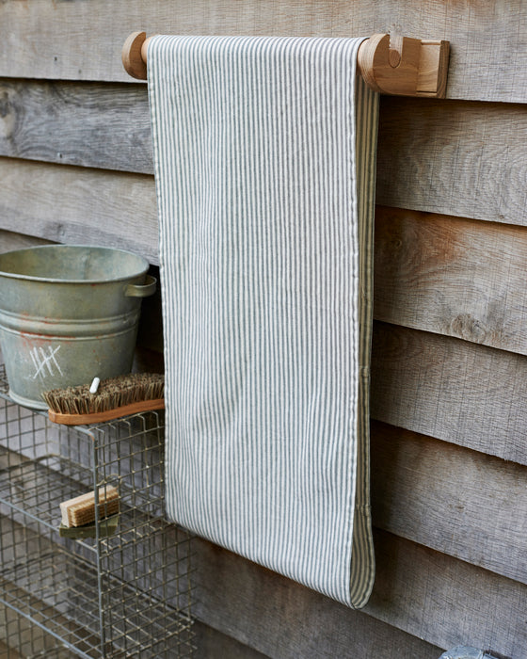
object width the striped towel at (270, 299): 1.1 feet
longest side of the striped towel at (270, 299): 3.0 feet
the wooden block on wire shelf span: 0.4 feet
the oak roller towel holder at (373, 63) estimated length: 1.7 feet
measured distance the scrubbing brush at (106, 399) to the wooden block on wire shelf at (87, 506): 0.9 feet
